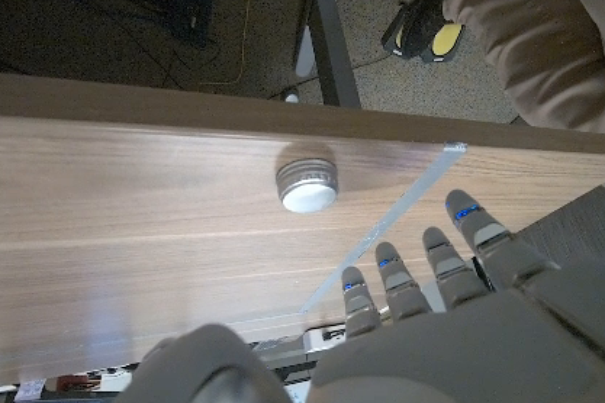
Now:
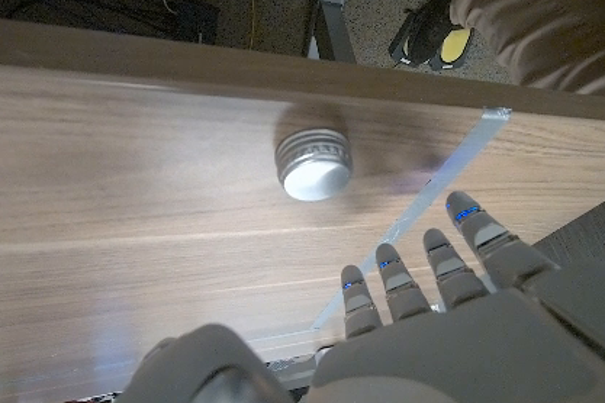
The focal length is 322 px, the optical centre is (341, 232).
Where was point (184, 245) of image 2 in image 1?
[195, 242]
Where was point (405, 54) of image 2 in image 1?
[397, 46]
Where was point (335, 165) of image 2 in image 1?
[325, 188]
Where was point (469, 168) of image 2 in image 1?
[436, 186]
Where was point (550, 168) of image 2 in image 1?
[506, 185]
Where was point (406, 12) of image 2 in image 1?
[400, 4]
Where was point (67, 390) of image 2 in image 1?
[66, 364]
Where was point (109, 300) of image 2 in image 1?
[123, 285]
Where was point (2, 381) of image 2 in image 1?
[13, 355]
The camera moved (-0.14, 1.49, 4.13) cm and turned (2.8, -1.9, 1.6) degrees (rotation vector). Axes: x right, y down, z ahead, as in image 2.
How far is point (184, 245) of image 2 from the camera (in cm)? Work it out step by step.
Same point in image 1: (195, 242)
Lens distortion: small
Corrected for the turn = (195, 242) rotated by (-2.8, 1.9, -1.6) degrees = (208, 261)
Disparity in x = 208 - 184 = 24 px
Pixels from centre = 208 - 341 = -133 px
Depth = (focal length × move right - pixels from centre × move ahead) / disparity = (322 × (-0.14) - (-133) × 4.13) / 24 = (-45.08 - (-549.29)) / 24 = 504.21 / 24 = 21.0 cm
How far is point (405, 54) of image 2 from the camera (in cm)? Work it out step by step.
Same point in image 1: (397, 46)
Lens distortion: small, but non-square pixels can throw off triangulation
Depth ≈ 114.7 cm
